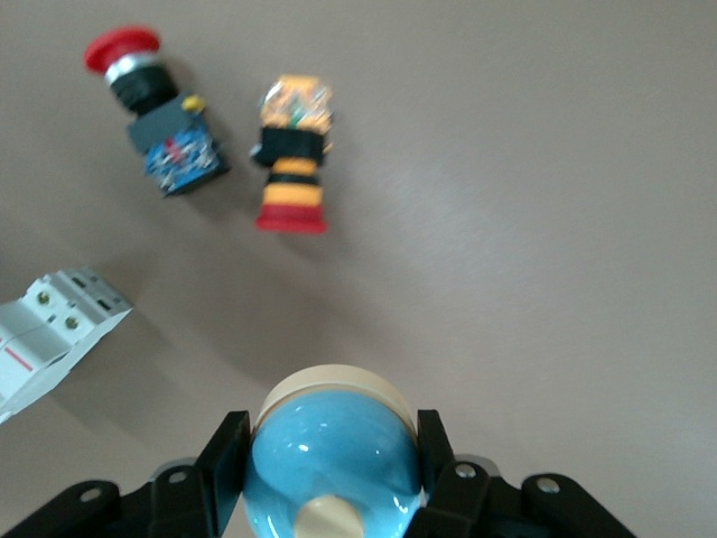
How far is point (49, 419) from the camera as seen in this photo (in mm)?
265

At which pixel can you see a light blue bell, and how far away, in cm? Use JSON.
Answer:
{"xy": [334, 453], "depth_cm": 12.3}

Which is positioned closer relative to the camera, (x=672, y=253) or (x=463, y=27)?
(x=463, y=27)

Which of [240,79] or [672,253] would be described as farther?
[672,253]

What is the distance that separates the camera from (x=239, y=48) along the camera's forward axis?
0.763 feet

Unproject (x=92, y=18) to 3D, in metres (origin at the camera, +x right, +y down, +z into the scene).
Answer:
(-0.143, -0.134, 0.228)

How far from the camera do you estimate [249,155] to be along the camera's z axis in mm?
242

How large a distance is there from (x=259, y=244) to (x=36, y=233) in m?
0.127

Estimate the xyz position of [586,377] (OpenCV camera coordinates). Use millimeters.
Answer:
(141, 67, 269)

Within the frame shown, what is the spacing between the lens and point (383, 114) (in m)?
0.240

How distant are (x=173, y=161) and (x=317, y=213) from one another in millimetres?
76

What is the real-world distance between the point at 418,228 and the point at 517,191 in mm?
61

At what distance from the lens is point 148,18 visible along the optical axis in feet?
0.750

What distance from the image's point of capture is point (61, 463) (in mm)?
270

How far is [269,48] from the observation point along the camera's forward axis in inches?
9.17

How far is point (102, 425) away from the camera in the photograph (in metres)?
0.266

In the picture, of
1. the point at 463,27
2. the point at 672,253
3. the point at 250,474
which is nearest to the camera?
the point at 250,474

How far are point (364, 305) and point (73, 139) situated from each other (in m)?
0.188
